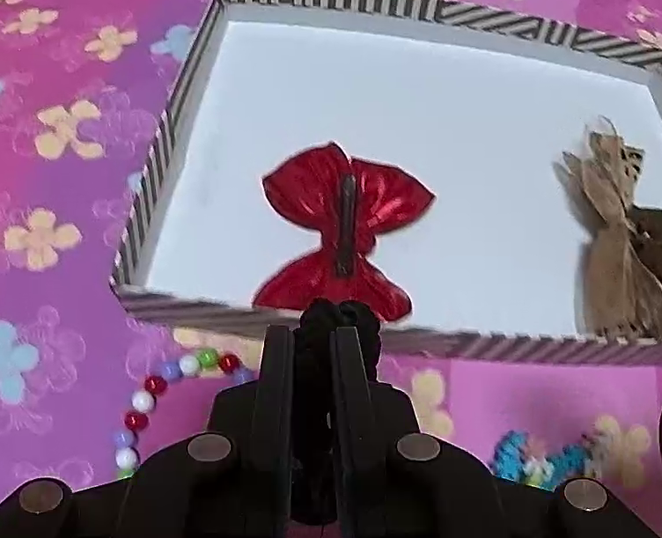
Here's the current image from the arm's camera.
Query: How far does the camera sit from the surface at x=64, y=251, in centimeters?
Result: Around 25.8 centimeters.
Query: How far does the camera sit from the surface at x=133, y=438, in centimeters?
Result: Around 21.3 centimeters.
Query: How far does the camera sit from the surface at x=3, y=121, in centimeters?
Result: Around 29.6 centimeters.
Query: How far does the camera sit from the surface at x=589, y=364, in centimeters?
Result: Around 24.3 centimeters.
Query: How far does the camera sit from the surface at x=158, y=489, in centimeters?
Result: Around 7.1 centimeters.
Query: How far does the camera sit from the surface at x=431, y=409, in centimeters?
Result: Around 23.5 centimeters.
